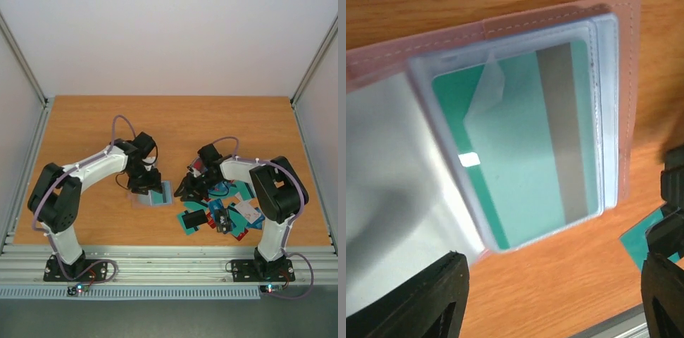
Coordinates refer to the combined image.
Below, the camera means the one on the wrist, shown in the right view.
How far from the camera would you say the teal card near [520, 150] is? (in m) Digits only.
0.11
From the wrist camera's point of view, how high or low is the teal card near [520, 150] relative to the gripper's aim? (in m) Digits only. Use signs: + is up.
0.03
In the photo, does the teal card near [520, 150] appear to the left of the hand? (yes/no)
Yes.
